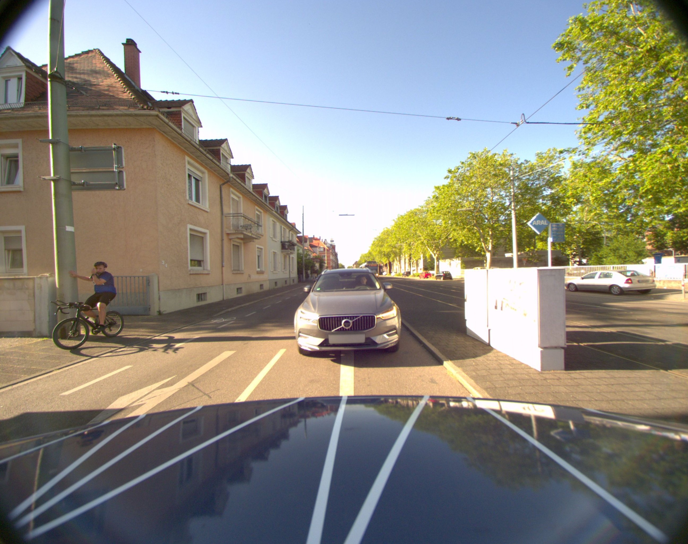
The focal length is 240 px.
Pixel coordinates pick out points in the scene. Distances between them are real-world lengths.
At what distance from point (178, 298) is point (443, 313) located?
10.7 meters

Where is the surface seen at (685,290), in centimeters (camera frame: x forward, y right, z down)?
(1388, 1953, 89)

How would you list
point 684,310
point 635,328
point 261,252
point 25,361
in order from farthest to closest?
point 261,252 → point 684,310 → point 635,328 → point 25,361

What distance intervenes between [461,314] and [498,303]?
453 centimetres

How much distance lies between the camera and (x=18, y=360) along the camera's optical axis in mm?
4877

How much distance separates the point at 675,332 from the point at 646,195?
1302 centimetres

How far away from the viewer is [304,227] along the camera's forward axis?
38.8 metres

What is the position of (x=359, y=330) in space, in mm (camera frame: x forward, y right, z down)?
(3881, 227, 894)

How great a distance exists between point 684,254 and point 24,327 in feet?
251

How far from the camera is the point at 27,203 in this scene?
919 cm

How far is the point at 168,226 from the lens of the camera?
989cm

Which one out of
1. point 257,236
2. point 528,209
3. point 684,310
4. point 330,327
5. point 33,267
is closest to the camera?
point 330,327

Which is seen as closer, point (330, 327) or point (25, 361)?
point (330, 327)

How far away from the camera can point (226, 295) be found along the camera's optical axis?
1436cm

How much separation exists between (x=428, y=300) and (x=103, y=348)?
1171 cm

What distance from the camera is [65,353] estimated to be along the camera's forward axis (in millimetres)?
5270

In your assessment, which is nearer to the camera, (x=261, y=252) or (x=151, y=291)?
(x=151, y=291)

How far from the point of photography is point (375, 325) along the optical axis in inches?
150

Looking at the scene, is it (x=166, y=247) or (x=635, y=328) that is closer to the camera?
(x=635, y=328)

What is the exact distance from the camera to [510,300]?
12.3ft

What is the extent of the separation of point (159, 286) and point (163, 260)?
41.9 inches

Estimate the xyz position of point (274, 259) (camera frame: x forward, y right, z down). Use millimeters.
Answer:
(24683, -7249, -1525)

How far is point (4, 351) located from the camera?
5321mm
